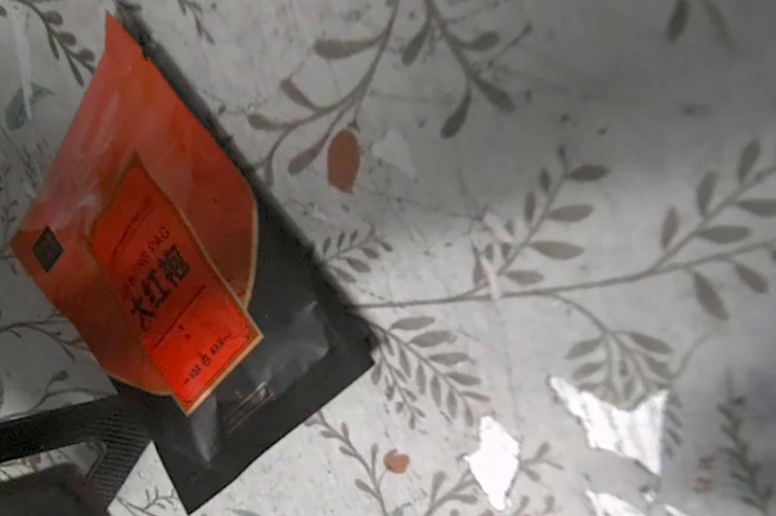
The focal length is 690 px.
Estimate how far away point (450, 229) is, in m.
0.125
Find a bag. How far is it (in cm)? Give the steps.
Position in the image: (199, 299)
Edge pixels: (66, 136), (287, 433)
Size in pixels = √((287 − 66)² + (433 − 136)²) = 370 px
Actual size ≈ 8.9 cm
Distance = focal length × actual size ÷ size in pixels = 690 × 8.9 ÷ 370 = 16.6 cm
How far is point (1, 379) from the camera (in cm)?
24.6
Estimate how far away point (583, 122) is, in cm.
10.6
